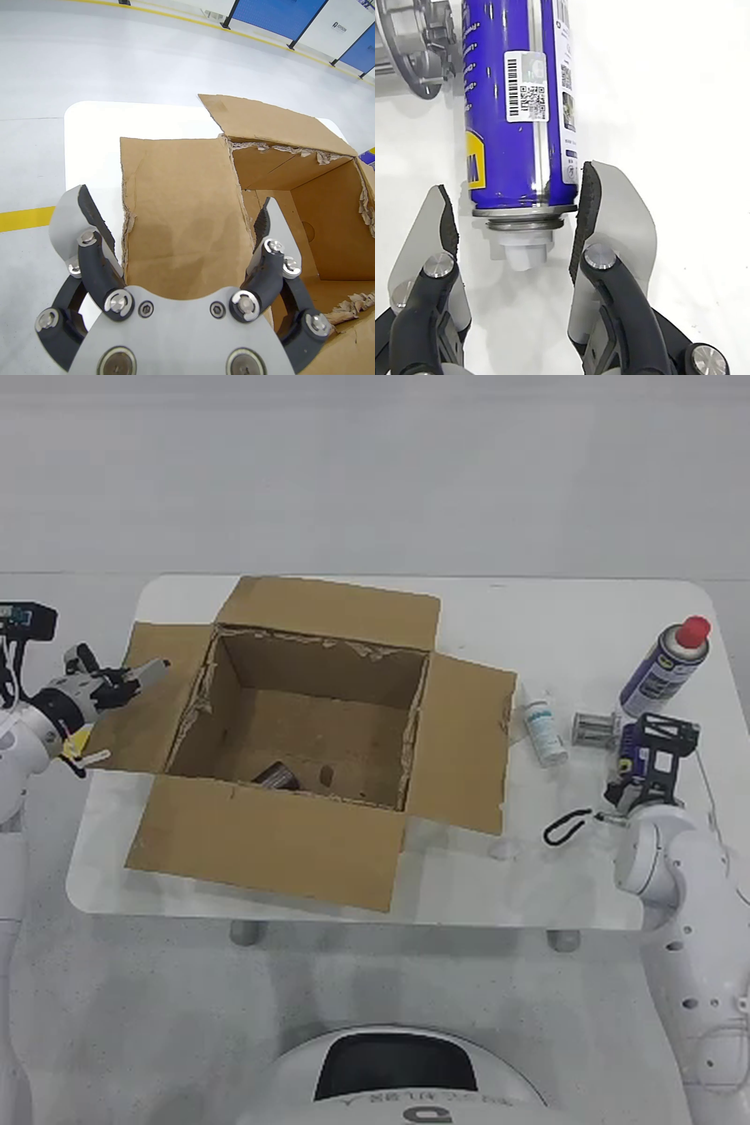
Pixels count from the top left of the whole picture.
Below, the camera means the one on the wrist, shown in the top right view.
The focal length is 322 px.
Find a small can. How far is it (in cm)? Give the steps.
Location: (515, 98)
Endpoints: (465, 117), (573, 112)
Span in the image = sqrt((573 - 465)**2 + (117 - 112)**2) = 108 px
Actual span ~ 4.0 cm
Distance = focal length * actual span / span in the image = 322 * 4.0 / 108 = 11.9 cm
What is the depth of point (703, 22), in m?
0.160
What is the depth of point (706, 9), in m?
0.160
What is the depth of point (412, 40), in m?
0.116
